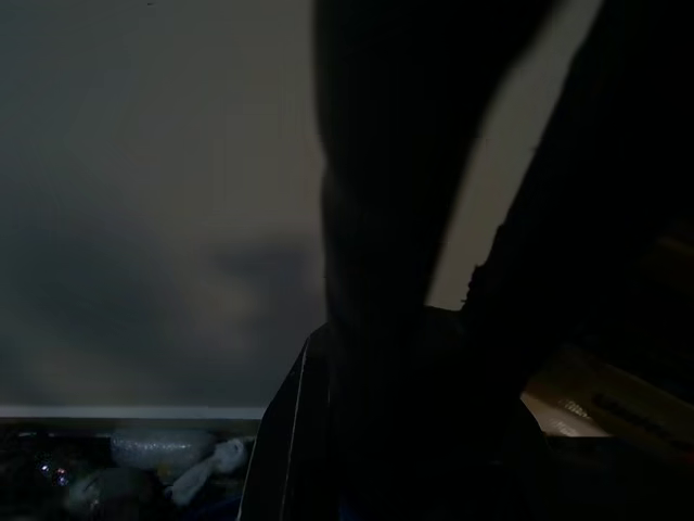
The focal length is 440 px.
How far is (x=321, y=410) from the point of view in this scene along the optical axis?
7.1cm

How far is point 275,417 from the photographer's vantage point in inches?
2.88

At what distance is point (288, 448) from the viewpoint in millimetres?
67

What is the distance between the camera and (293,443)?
0.07 metres

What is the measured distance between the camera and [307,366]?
0.08 meters

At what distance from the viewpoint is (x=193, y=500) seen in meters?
0.40
